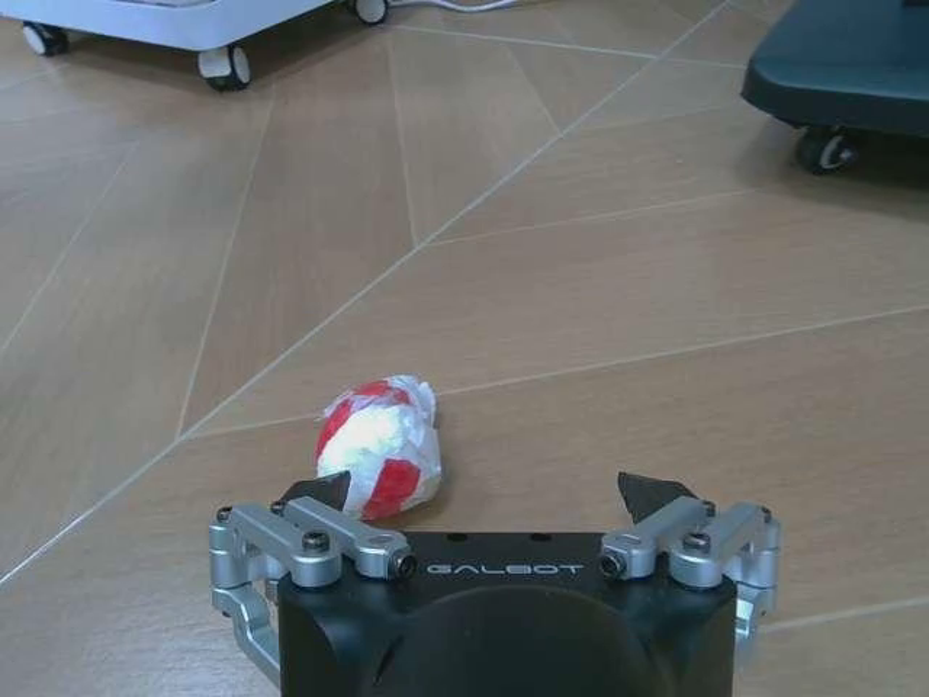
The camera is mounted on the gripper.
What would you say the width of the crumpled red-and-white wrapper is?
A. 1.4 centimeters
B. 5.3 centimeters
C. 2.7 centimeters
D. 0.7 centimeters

B. 5.3 centimeters

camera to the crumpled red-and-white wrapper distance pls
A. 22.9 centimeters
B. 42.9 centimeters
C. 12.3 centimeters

A. 22.9 centimeters

